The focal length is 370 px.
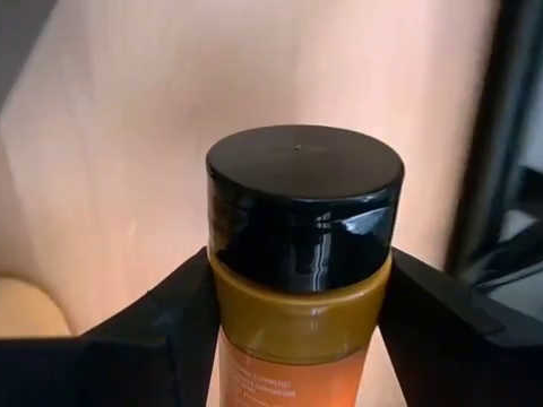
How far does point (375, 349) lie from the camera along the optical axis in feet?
0.868

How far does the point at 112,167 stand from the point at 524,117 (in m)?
0.215

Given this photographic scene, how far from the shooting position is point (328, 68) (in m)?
0.186

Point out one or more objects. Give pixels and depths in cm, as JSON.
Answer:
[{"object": "black cap", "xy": [304, 204], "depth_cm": 7.0}]

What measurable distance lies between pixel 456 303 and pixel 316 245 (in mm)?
28

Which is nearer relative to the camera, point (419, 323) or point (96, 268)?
point (419, 323)

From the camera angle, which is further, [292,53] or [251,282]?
[292,53]

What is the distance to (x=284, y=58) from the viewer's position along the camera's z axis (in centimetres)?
18.1

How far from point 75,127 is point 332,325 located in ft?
0.515

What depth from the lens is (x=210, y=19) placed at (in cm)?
16.9

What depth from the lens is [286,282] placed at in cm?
7.8

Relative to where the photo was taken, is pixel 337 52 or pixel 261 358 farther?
pixel 337 52

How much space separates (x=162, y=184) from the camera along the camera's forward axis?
0.635 ft

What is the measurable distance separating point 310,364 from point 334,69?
14.7 cm

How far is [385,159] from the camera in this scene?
0.287 ft

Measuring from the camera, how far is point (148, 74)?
0.172 meters

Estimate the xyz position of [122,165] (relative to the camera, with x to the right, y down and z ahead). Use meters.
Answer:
(-0.077, -0.020, 0.186)

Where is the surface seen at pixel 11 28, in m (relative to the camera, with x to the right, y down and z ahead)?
(-0.114, -0.076, 0.154)
